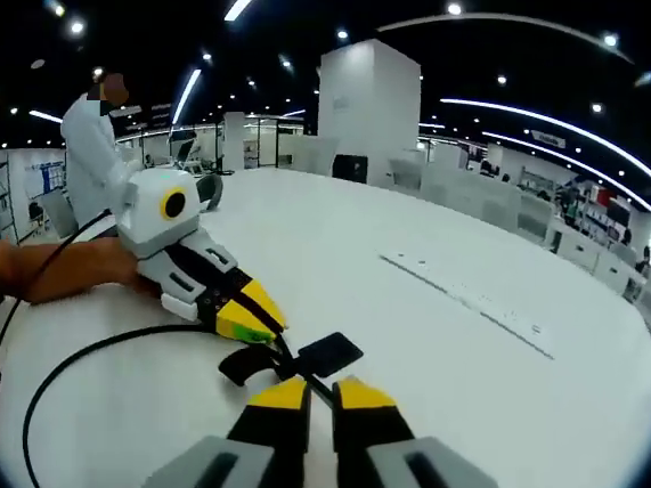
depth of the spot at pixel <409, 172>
roughly 89.0 inches
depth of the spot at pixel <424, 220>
roughly 23.8 inches
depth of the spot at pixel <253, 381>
roughly 5.7 inches
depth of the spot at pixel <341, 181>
roughly 46.0 inches
